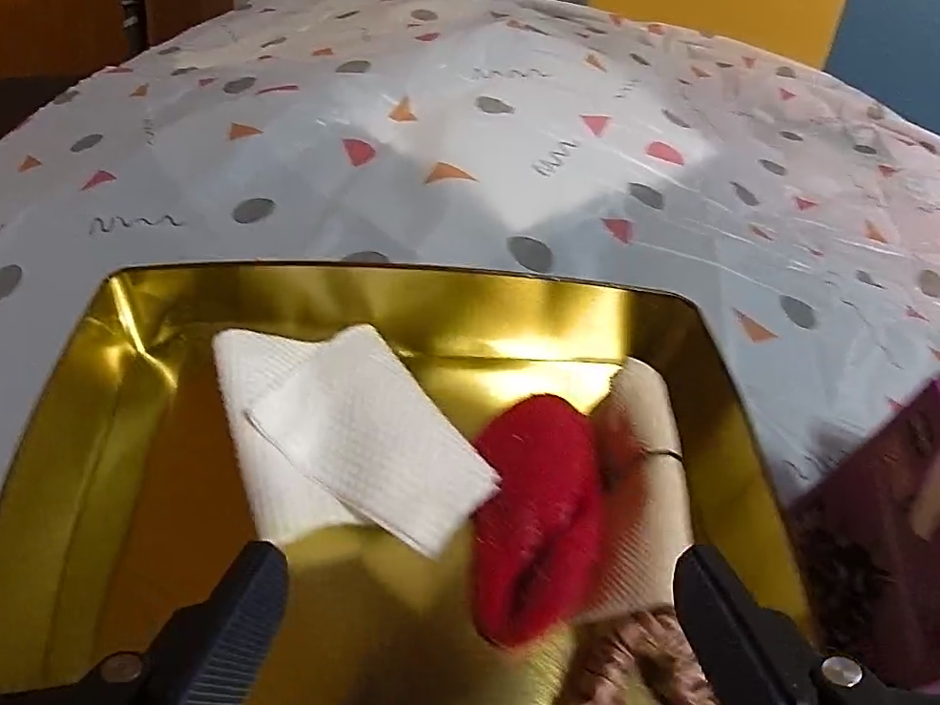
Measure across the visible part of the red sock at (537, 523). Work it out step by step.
True size ≈ 8.8 cm
Opposite edges: (535, 636), (540, 395)
Size in pixels = sqrt((540 - 535)^2 + (636 - 395)^2) = 241 px
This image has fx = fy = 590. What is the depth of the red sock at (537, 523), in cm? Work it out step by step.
Depth = focal length * true size / size in pixels = 590 * 8.8 / 241 = 21.5 cm
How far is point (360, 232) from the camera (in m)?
0.327
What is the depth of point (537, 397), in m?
0.222
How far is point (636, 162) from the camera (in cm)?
44.3
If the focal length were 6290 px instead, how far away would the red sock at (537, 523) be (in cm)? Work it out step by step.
Depth = focal length * true size / size in pixels = 6290 * 8.8 / 241 = 229.7 cm
